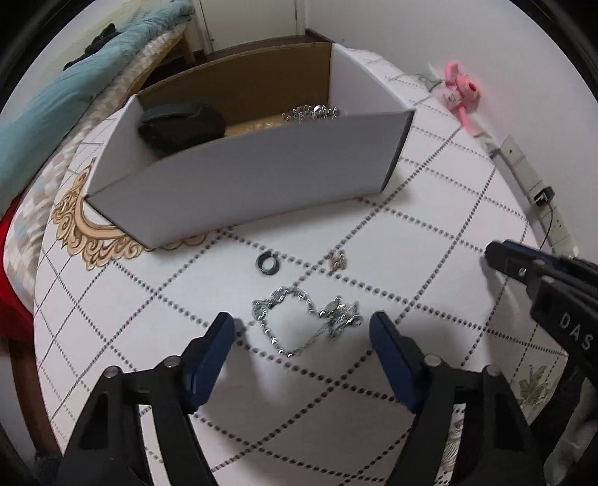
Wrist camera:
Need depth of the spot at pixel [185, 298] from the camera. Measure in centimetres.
12.9 centimetres
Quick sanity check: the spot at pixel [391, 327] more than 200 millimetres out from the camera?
no
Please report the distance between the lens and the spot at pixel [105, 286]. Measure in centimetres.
13.3 centimetres
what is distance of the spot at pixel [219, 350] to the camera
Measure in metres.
0.090 metres
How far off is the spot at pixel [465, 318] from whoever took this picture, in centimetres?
11.7 centimetres
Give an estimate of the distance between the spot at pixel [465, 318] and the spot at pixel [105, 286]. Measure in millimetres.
264 millimetres
